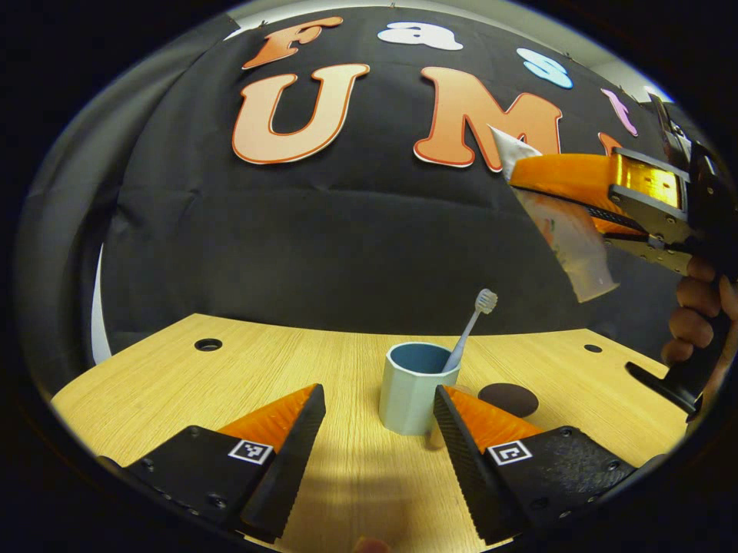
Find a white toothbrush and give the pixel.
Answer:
(470, 328)

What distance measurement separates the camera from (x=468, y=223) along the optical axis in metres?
0.46

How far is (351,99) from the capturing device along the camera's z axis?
38.7 cm

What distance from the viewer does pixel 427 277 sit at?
0.49 metres

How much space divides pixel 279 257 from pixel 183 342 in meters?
0.28

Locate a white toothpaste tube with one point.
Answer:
(571, 238)

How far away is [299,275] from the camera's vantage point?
1.614ft

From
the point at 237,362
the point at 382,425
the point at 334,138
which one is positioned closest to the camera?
the point at 382,425

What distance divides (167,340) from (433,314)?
1.800 ft

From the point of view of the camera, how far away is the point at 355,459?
0.17 metres

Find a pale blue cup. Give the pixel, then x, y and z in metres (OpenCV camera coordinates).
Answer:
(413, 386), at (0.039, 0.111, 0.195)

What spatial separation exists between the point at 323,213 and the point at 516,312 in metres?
0.51

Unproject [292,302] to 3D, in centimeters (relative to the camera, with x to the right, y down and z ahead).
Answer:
(-16.3, 6.2, 50.4)

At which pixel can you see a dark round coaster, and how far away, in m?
[508, 399], 0.274 m

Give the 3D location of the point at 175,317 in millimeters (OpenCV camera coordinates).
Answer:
(-491, 114, 473)

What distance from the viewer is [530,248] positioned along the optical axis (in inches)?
18.55

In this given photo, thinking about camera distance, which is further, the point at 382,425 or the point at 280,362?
the point at 280,362

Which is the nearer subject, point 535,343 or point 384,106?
point 384,106

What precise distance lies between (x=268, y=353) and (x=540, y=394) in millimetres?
459

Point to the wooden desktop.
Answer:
(175, 384)

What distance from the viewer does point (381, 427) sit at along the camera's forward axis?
0.756ft

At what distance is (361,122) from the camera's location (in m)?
0.40
